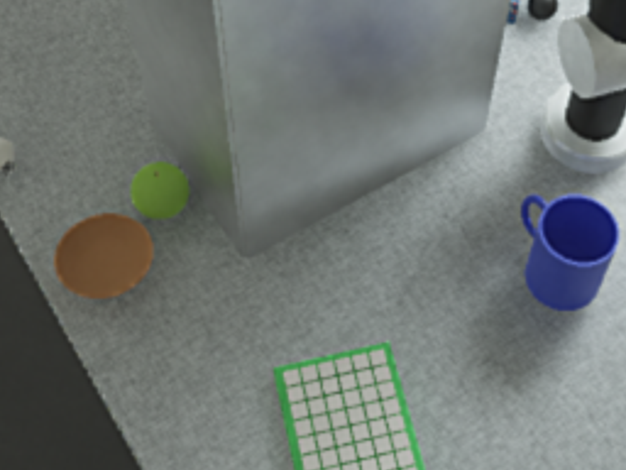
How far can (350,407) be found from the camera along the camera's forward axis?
1.246 meters

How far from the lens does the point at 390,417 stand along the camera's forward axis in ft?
4.059

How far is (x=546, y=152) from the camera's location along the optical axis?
56.03 inches

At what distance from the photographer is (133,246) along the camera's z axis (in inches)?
53.36

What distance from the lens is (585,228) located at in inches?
51.58

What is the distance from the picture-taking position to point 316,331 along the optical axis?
1.306m

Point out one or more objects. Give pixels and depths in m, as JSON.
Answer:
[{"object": "mug", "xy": [573, 238], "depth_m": 1.338}]

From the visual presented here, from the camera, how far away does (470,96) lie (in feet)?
4.424

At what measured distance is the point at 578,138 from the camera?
1.391 metres
